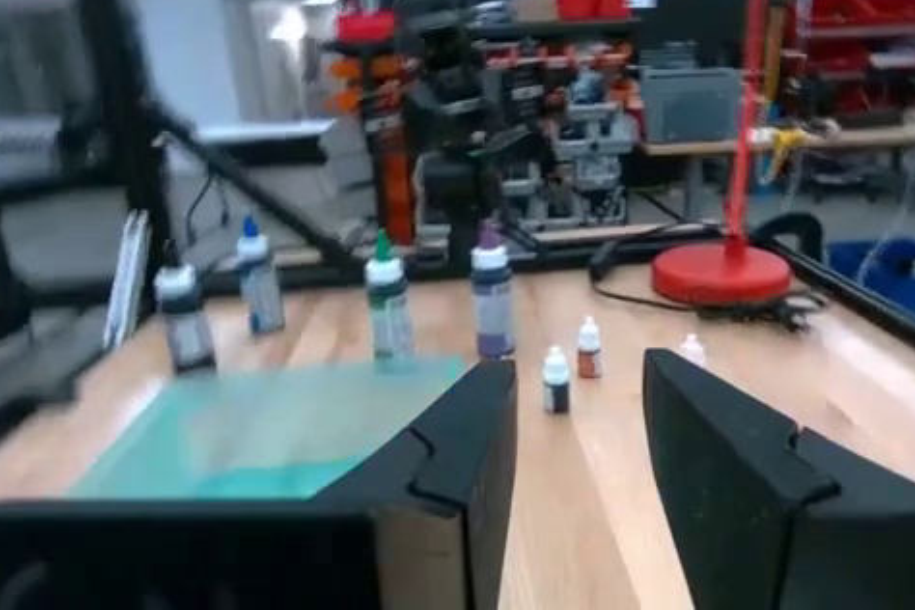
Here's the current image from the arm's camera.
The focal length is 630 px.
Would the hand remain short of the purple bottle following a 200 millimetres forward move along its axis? Yes
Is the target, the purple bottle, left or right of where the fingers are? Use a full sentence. The purple bottle is positioned to the gripper's left.
